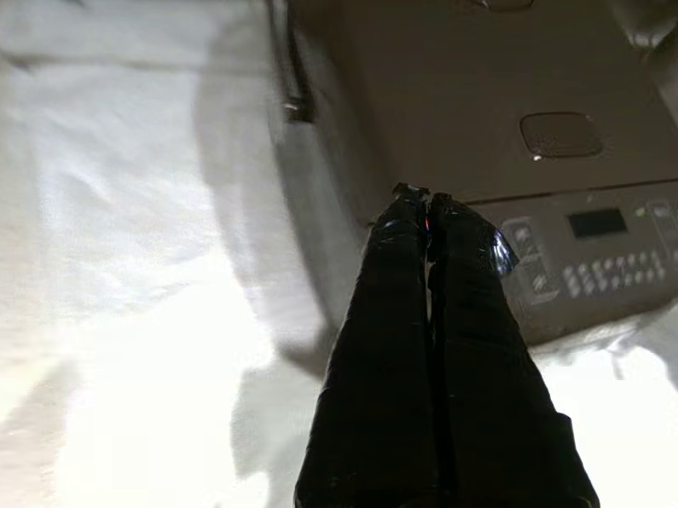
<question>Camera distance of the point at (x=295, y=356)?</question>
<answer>Around 46.0 cm</answer>
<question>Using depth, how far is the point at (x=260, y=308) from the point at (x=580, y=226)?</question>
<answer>Around 26.4 cm</answer>
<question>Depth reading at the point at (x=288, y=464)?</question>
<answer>Around 41.8 cm</answer>
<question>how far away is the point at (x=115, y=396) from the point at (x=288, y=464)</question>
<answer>Around 13.7 cm</answer>
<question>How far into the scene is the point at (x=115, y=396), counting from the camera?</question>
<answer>Around 41.4 cm</answer>
